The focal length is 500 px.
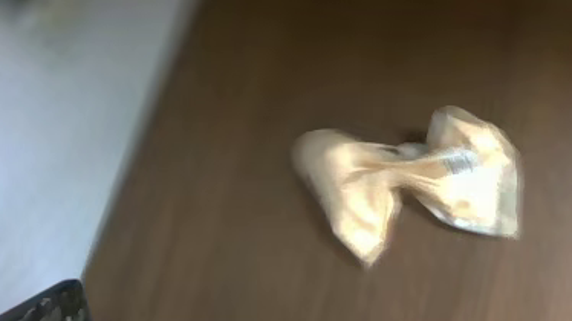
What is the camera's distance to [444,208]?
44.9 cm

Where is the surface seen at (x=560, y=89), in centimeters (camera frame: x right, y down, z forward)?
(27.0, -6.9, 45.3)

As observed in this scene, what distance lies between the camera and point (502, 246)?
1.458ft

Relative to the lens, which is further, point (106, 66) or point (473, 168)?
point (106, 66)

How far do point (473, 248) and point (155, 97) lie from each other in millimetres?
414

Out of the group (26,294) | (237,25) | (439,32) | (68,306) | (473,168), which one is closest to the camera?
(68,306)

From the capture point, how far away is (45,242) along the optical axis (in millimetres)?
558

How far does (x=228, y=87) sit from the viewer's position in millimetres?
598

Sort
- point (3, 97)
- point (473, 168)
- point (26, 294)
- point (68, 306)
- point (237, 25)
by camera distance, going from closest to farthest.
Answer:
1. point (68, 306)
2. point (473, 168)
3. point (3, 97)
4. point (26, 294)
5. point (237, 25)

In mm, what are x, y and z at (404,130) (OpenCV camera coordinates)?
(124, -31, 505)

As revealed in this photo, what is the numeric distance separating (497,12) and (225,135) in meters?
0.331

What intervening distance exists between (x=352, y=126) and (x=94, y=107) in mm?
282

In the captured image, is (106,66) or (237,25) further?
(237,25)

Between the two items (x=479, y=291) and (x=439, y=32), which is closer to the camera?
(x=479, y=291)

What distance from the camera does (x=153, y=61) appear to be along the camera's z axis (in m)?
0.628

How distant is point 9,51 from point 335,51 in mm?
314

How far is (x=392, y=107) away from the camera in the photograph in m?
0.515

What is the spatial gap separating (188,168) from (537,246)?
0.380m

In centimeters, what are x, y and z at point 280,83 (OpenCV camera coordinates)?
(-0.5, -8.9, 57.3)

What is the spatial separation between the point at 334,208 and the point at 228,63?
0.236 m

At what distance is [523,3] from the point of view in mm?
486

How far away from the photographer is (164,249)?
22.77 inches

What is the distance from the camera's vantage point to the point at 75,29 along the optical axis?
20.38 inches
